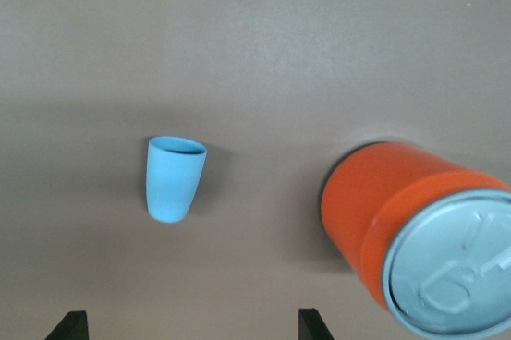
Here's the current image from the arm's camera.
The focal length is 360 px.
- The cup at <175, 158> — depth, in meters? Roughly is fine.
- 0.46 meters
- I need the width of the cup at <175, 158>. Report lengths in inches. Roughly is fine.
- 3 inches
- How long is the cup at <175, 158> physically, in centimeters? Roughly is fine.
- 12 centimeters
